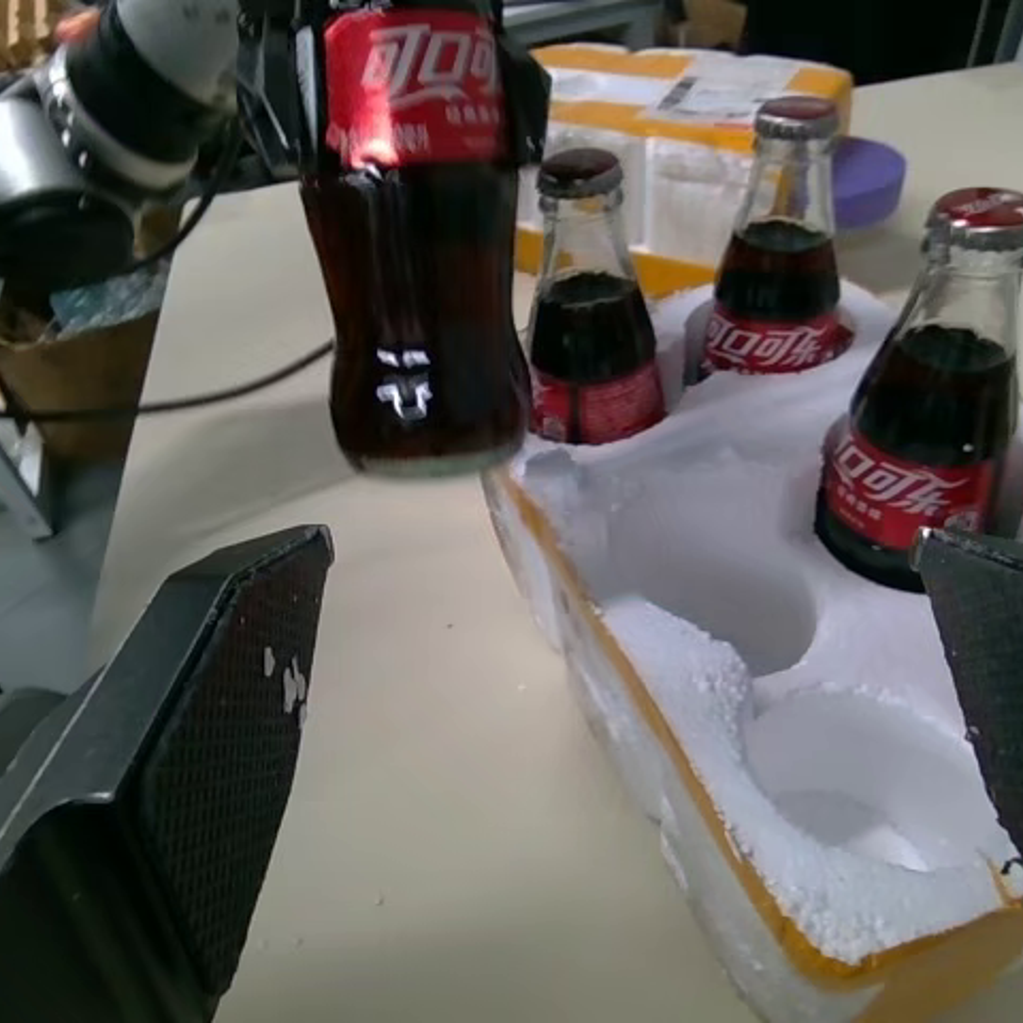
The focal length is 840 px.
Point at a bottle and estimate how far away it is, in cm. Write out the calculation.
Pixel: (915, 457)
Endpoints: (882, 581), (985, 188)
Size in the image = √((985 − 882)² + (581 − 188)²) = 406 px
Physical size ≈ 11.6 cm
Depth = focal length × physical size ÷ size in the image = 840 × 11.6 ÷ 406 = 24.0 cm
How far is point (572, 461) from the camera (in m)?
0.288
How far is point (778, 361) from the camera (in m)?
0.320
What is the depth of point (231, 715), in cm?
7.0
